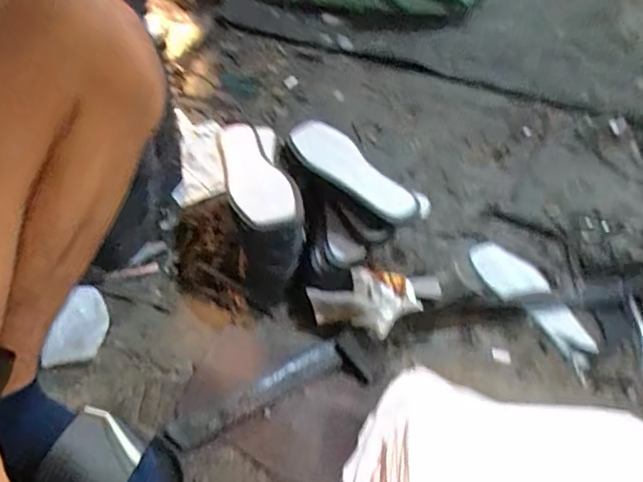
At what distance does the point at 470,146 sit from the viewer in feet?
3.671

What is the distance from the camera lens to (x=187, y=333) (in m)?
0.700

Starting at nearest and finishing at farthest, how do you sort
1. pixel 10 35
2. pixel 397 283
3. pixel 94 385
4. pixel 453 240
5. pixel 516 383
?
pixel 10 35, pixel 94 385, pixel 516 383, pixel 397 283, pixel 453 240

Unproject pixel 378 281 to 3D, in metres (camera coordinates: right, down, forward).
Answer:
(0.082, 0.059, 0.757)

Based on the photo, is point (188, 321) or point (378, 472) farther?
point (188, 321)

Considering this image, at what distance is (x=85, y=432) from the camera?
1.692 ft

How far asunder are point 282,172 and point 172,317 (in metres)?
0.268

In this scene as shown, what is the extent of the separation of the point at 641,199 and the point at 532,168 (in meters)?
0.203

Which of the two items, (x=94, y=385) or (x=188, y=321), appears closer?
(x=94, y=385)

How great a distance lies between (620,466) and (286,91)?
100.1 centimetres

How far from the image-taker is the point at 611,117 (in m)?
1.099

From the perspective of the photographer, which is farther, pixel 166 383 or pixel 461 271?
pixel 461 271

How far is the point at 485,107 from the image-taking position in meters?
1.306

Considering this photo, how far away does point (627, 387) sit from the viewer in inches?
28.34

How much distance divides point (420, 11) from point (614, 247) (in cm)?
90.6

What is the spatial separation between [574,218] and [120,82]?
0.822m

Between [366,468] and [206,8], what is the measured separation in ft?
4.509

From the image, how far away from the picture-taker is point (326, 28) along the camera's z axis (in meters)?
1.455

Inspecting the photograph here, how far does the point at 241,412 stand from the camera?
2.001 ft

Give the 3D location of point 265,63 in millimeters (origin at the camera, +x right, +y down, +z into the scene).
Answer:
(-138, -438, 1295)

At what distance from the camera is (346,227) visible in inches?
31.08

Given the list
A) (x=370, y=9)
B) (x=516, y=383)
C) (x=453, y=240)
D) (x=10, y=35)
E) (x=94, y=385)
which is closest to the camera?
(x=10, y=35)

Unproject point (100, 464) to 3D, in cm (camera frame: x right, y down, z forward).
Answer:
(-21.0, 21.2, 50.2)
